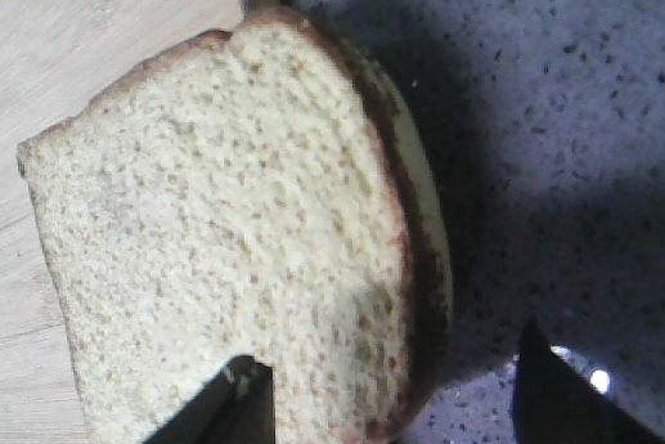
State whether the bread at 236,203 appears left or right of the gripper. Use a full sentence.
For alignment with the bread at 236,203, the direction of travel is left.
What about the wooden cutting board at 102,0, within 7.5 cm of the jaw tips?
No.
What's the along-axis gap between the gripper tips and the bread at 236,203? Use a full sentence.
The fingertips would draw level with the bread at 236,203 after a forward move of 0.047 m.
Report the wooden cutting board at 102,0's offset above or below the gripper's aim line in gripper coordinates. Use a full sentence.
In the end effector's frame, the vertical correction needed to align with the wooden cutting board at 102,0 is 0.066 m up.
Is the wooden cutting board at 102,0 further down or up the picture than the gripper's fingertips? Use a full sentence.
The wooden cutting board at 102,0 is further up in the picture.
